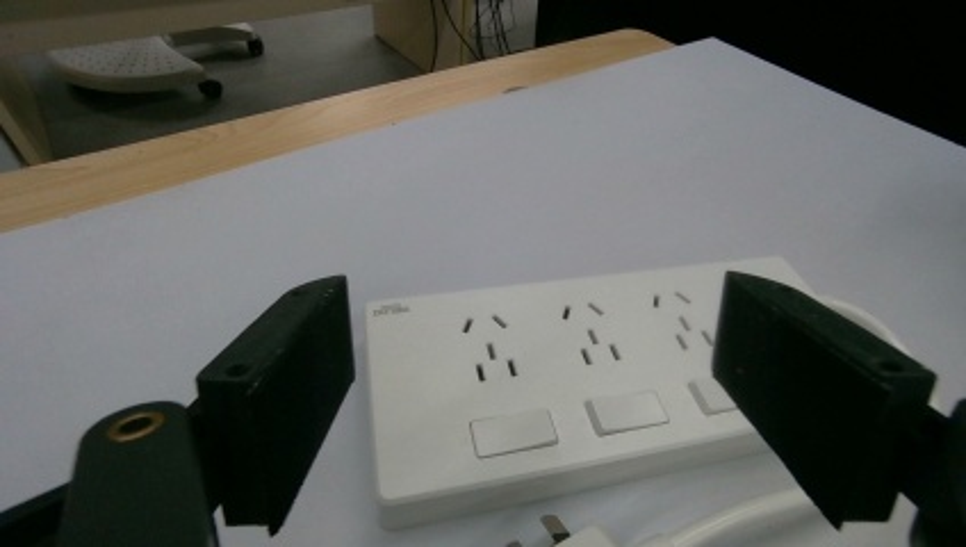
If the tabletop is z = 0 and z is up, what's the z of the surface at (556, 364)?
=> 2.5 cm
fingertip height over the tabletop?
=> 10.3 cm
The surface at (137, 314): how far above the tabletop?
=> 0.0 cm
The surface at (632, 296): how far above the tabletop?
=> 2.5 cm
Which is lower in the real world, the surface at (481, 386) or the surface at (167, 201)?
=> the surface at (167, 201)
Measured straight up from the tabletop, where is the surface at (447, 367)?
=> 2.5 cm
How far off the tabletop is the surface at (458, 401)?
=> 2.5 cm
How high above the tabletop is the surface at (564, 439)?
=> 2.5 cm
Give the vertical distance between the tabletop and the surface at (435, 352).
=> 2.5 cm
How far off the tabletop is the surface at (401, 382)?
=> 2.5 cm
